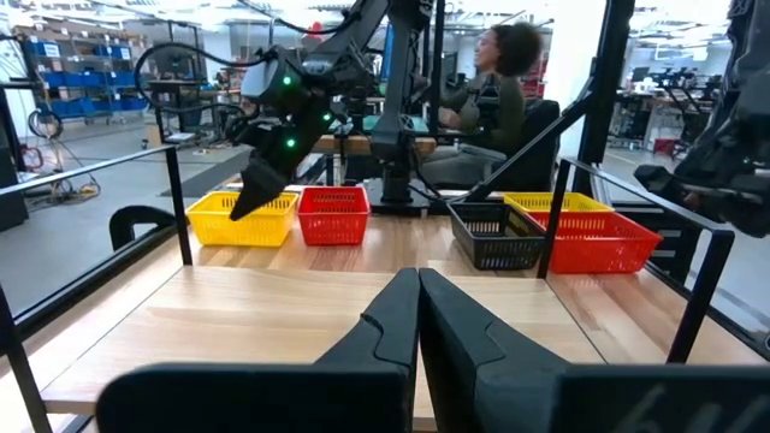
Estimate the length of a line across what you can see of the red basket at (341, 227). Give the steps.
True size ~ 10.6 cm
Opposite edges: (298, 215), (367, 215)
Size in pixels = 367 - 298 = 69 px
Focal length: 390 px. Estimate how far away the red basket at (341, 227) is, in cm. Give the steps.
Distance from the camera = focal length * true size / size in pixels = 390 * 10.6 / 69 = 59.9 cm
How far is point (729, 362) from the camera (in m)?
0.383
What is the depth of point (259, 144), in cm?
49.5
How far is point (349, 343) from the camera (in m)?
0.064
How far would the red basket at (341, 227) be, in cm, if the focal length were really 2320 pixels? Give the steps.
Distance from the camera = focal length * true size / size in pixels = 2320 * 10.6 / 69 = 356.4 cm
